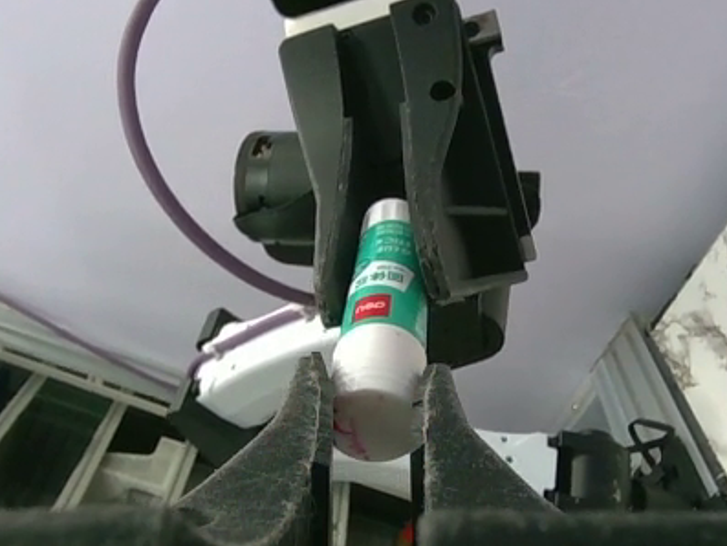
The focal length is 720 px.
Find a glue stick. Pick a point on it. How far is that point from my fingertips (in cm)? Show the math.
Where the fingertips would meet: pixel (391, 378), depth ≈ 14.9 cm
Glue stick: pixel (379, 356), depth ≈ 13.9 cm
Forward = object depth - fingertip depth = 13.9 - 14.9 = -1.0 cm
Right of the fingertips ≈ -0.2 cm
Down from the fingertips ≈ -0.5 cm
Total distance = √(forward² + right² + down²) = √((-1.0)² + (-0.2)² + (-0.5)²) = 1.1 cm
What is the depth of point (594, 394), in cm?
86.1
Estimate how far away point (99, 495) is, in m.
2.556
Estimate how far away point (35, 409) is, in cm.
270.5
